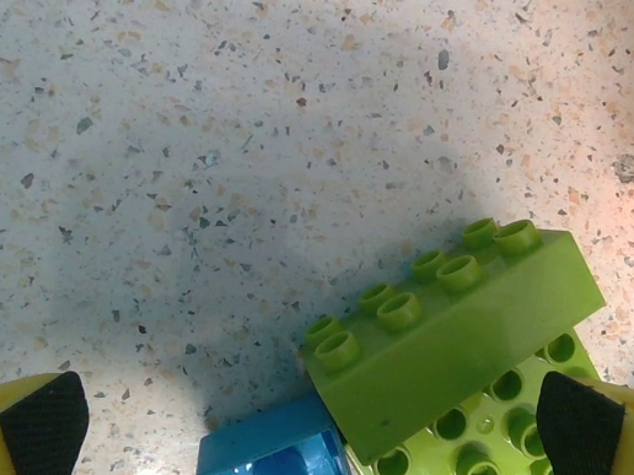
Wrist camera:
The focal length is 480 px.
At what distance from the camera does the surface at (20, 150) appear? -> It's 112 millimetres away.
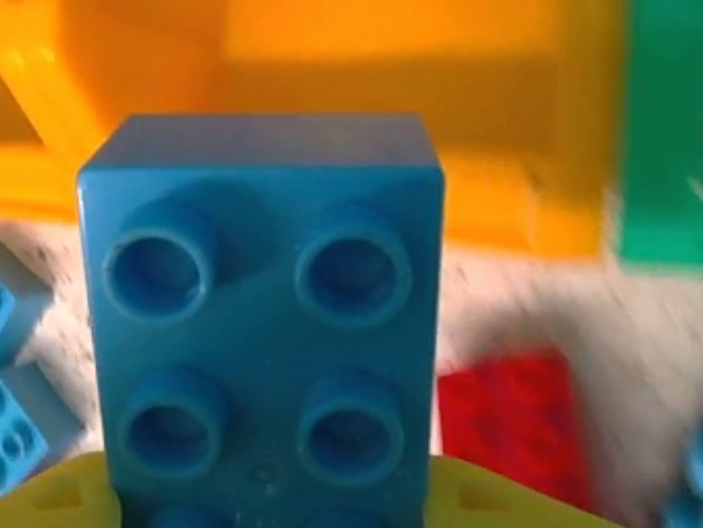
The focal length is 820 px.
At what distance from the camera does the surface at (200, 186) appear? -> It's 68 millimetres away.
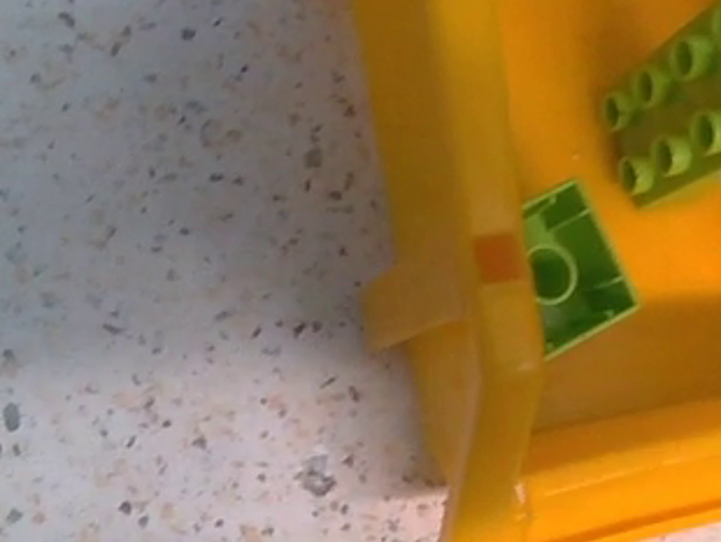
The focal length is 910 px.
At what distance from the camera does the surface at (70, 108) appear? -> It's 201 millimetres away.
